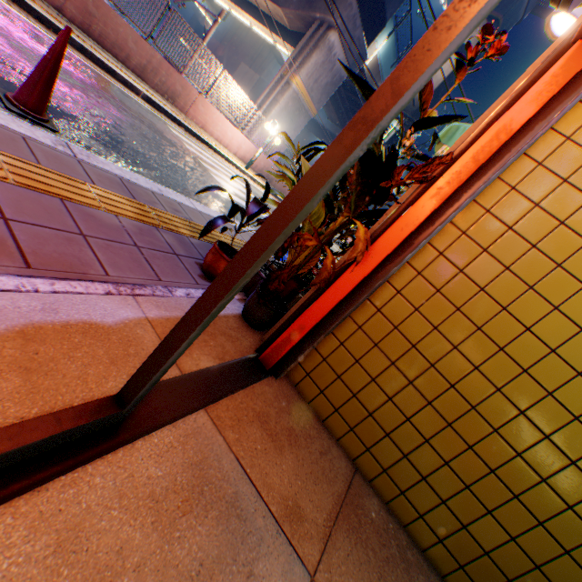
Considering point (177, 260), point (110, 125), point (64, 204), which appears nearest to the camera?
point (64, 204)

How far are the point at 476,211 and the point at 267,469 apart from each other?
1.79m

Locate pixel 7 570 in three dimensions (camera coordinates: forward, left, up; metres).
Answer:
(0.63, 0.62, -0.61)

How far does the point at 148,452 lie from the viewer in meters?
1.03

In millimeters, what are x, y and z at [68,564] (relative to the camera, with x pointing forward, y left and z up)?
(704, 538, -661)

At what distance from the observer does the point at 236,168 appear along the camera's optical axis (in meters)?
12.3

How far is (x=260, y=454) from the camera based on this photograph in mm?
1394

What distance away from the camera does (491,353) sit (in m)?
1.64

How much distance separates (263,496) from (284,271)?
1.26m

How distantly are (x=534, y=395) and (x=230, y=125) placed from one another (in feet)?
47.3

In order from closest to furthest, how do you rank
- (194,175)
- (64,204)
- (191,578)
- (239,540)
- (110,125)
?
(191,578), (239,540), (64,204), (110,125), (194,175)

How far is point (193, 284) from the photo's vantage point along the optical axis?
2135mm

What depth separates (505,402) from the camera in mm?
1603

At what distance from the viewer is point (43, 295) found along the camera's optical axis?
46.9 inches

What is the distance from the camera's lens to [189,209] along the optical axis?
3346 millimetres

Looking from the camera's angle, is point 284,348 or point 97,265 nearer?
point 97,265

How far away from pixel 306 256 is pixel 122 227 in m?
1.30

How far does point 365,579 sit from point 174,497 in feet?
3.20

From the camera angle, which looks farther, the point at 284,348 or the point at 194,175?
the point at 194,175

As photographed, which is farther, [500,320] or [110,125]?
[110,125]

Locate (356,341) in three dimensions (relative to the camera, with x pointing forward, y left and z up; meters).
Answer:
(1.94, -0.43, -0.34)

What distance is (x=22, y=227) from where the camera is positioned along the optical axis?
138cm

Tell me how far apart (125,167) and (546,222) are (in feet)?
13.2
